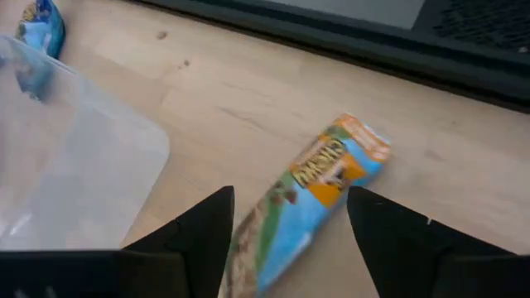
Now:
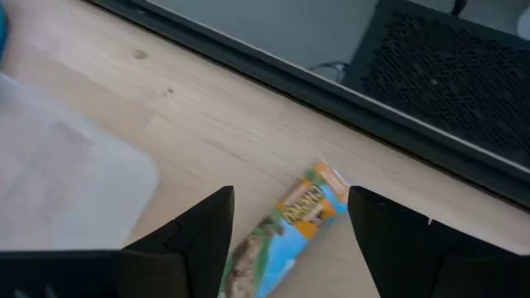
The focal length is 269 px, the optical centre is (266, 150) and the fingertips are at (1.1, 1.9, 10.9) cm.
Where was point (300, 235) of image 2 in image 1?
[316, 201]
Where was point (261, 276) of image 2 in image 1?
[266, 251]
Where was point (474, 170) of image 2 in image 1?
out of view
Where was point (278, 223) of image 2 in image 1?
[289, 188]
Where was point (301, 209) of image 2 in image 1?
[317, 168]
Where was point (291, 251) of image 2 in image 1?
[304, 221]
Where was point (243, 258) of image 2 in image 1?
[246, 231]
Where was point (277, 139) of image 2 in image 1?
[295, 97]
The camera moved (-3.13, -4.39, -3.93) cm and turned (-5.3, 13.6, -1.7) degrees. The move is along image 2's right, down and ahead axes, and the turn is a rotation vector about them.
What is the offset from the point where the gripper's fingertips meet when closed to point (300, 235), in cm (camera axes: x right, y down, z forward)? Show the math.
Match in image 1: (316, 201)
Lens distortion: small
Corrected for the turn = (316, 201) rotated by (5.3, -13.6, 1.7) degrees = (250, 175)
Disparity in y = 175 - 235 = -60 px
Pixels from centre = 175 - 150 = 25 px
Depth = (focal length * move down - pixels from centre * move ahead) / disparity = (269 * (-4.39) - 25 * (-3.93)) / (-60) = (-1180.91 - (-98.25)) / (-60) = -1082.66 / (-60) = 18.0 cm
Right of the camera = (x - centre x) * depth / focal length = (300 - 266) * 18.0 / 269 = 2.3 cm
Down from the camera = (y - centre y) * depth / focal length = (235 - 150) * 18.0 / 269 = 5.7 cm
Offset = (right, down, depth) - fingertips = (2.3, 5.7, 18.0) - (1.1, 1.9, 10.9) = (1.2, 3.8, 7.1) cm
Would closing now pinch that exact spot? no
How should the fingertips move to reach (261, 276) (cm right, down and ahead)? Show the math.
Match in image 1: (266, 251)
Lens distortion: small
Corrected for the turn = (266, 251) rotated by (5.3, -13.6, 1.7) degrees = (199, 225)
Disparity in x = 199 - 261 = -62 px
Pixels from centre = 199 - 266 = -67 px
Depth = (focal length * move right - pixels from centre * move ahead) / disparity = (269 * (-3.13) - (-67) * (-3.93)) / (-62) = (-841.97 - 263.31) / (-62) = -1105.28 / (-62) = 17.8 cm
Right of the camera = (x - centre x) * depth / focal length = (261 - 266) * 17.8 / 269 = -0.3 cm
Down from the camera = (y - centre y) * depth / focal length = (276 - 150) * 17.8 / 269 = 8.3 cm
Offset = (right, down, depth) - fingertips = (-0.3, 8.3, 17.8) - (1.1, 1.9, 10.9) = (-1.4, 6.4, 6.9) cm
Would closing now pinch that exact spot? no
